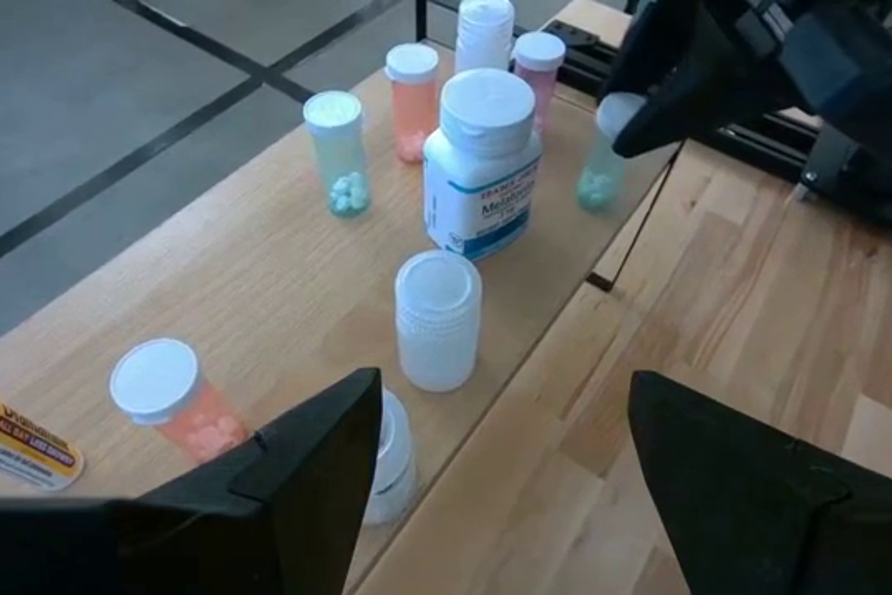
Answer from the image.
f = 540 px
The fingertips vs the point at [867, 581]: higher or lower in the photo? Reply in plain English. The fingertips are higher in the photo.
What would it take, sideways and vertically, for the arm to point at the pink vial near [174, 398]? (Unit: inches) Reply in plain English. 4.0 in to the left and 1.2 in down to line up with the pink vial near [174, 398].
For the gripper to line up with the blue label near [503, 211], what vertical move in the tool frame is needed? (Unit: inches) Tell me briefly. 0.4 in up relative to the gripper axis.
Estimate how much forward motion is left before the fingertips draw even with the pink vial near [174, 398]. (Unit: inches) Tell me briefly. 2.0 in more.
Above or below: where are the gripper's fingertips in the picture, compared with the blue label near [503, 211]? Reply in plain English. The gripper's fingertips appear below the blue label near [503, 211] in the picture.
